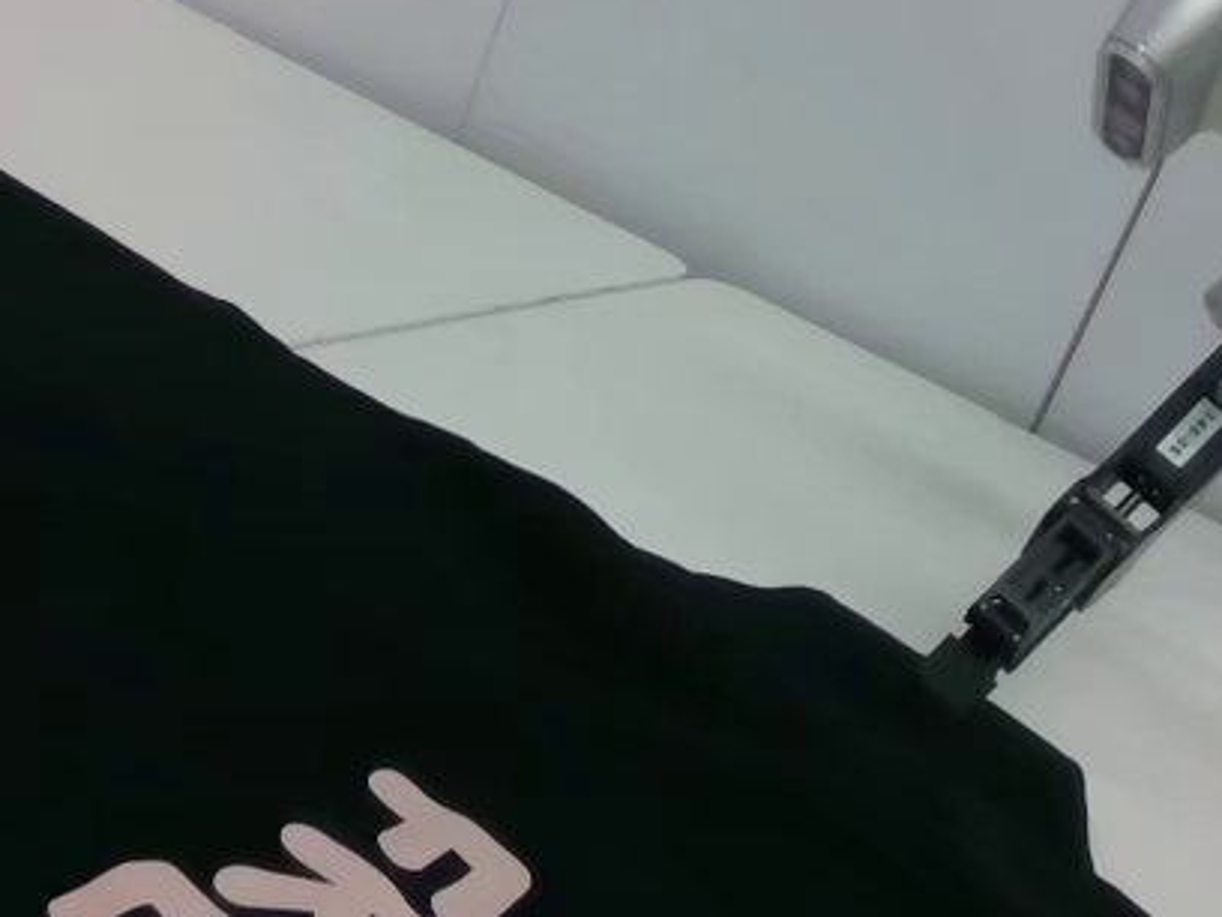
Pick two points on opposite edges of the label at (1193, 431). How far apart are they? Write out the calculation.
Real span ≈ 2.0 cm
Opposite edges: (1166, 459), (1217, 409)
Apparent span = √((1217 - 1166)² + (459 - 409)²) = 71 px
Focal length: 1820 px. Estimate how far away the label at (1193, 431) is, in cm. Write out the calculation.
Depth = focal length · real span / apparent span = 1820 · 2.0 / 71 = 51.3 cm
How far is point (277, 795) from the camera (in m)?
0.403
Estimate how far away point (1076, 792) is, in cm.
53.0
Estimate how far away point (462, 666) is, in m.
0.480
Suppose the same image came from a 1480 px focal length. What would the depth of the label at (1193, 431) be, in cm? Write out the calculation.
Depth = focal length · real span / apparent span = 1480 · 2.0 / 71 = 41.7 cm
